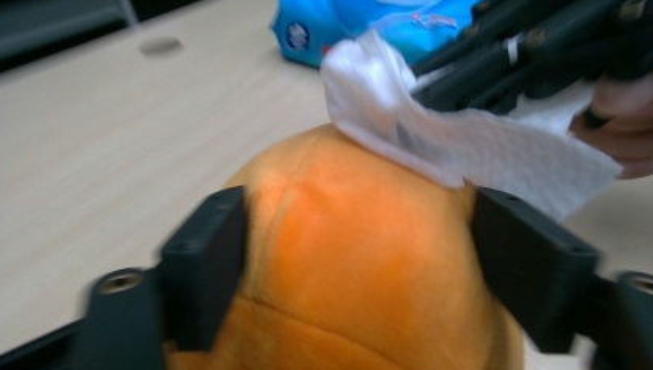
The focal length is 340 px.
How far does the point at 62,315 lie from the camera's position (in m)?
0.18

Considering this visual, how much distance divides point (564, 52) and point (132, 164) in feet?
0.92

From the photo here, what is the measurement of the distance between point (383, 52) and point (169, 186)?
20.1 centimetres

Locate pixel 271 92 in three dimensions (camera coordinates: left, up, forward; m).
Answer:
(0.054, 0.091, 0.335)

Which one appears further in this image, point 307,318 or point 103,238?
point 103,238

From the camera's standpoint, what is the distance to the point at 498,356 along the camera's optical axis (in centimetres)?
8.0

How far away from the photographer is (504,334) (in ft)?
0.27

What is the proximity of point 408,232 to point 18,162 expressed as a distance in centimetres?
33.1

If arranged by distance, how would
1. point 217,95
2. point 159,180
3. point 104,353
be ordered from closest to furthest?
point 104,353 < point 159,180 < point 217,95

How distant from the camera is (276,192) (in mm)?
92

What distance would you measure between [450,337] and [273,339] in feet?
0.13

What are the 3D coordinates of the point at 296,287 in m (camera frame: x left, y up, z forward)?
(0.007, -0.024, 0.079)

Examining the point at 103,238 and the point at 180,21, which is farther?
the point at 180,21

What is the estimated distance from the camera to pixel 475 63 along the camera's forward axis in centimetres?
10.5

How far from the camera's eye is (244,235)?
0.09m

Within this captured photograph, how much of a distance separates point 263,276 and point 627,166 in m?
0.17

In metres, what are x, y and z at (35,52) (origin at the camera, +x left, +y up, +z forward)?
(1.325, 0.602, 1.556)

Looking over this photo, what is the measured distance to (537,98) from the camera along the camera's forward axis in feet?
0.36

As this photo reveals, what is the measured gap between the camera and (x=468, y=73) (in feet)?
0.34

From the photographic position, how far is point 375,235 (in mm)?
82

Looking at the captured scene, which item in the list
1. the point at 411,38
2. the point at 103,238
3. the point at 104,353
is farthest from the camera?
the point at 411,38

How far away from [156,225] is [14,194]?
0.400ft
